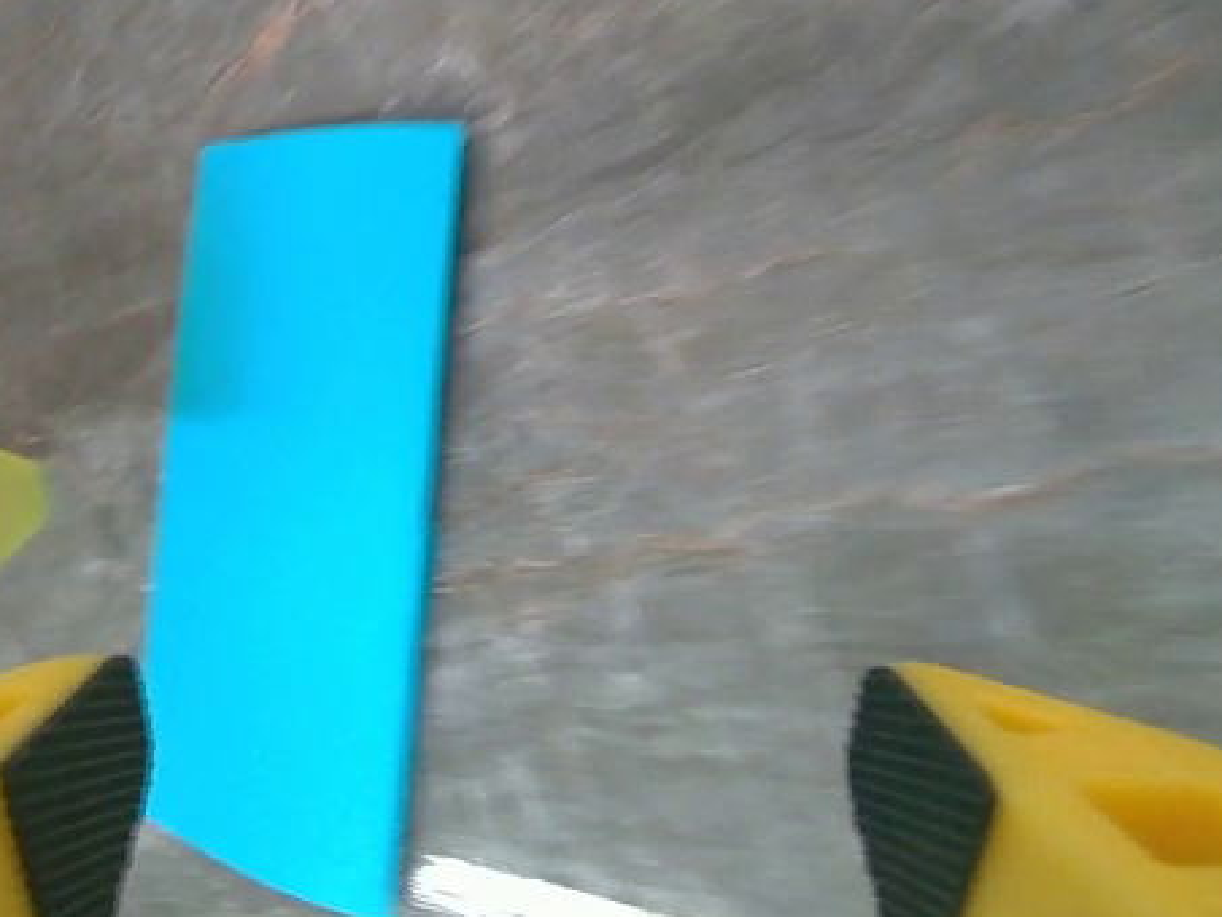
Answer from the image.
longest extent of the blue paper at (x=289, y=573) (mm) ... 197
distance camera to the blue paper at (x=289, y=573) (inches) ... 10.8
